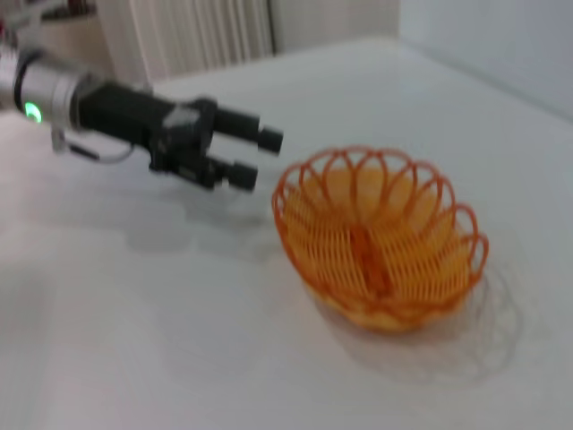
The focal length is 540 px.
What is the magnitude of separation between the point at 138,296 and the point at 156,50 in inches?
59.69

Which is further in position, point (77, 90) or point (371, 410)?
point (77, 90)

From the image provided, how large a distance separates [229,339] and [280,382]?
4.7 cm

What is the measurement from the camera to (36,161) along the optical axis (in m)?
0.56

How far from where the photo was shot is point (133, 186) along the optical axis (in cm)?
50.4

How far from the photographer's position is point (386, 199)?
421 millimetres

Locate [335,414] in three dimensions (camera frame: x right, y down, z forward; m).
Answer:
(0.023, 0.104, 0.287)

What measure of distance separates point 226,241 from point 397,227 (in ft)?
0.43

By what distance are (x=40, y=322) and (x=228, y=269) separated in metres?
0.13

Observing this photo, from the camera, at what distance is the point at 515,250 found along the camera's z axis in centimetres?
38.5

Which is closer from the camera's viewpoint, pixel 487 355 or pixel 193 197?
pixel 487 355

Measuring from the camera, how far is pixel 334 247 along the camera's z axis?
392 millimetres

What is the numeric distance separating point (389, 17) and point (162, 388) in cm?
103.8

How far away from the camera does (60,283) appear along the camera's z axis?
15.59 inches

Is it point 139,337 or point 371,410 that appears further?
point 139,337

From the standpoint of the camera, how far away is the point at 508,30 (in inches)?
23.47

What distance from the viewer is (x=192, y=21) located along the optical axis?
174.7cm

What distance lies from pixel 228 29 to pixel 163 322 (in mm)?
1630

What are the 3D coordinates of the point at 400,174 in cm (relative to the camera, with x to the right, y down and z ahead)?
(8.3, -3.2, 41.6)

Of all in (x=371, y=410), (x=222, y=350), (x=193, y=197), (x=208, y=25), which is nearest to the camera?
(x=371, y=410)

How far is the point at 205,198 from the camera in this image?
0.48 metres

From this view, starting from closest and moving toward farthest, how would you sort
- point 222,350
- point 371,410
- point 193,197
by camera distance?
point 371,410
point 222,350
point 193,197

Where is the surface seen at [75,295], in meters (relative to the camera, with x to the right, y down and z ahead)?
(-0.152, 0.056, 0.384)
